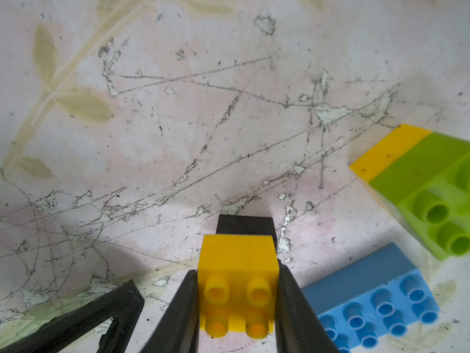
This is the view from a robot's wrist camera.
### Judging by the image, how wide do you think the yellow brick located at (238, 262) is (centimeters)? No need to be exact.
3 cm

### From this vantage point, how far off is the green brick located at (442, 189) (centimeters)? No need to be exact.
7 cm

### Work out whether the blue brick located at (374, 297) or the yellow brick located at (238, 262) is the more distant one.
the blue brick

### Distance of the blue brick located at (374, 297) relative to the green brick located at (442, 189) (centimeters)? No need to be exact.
7 cm

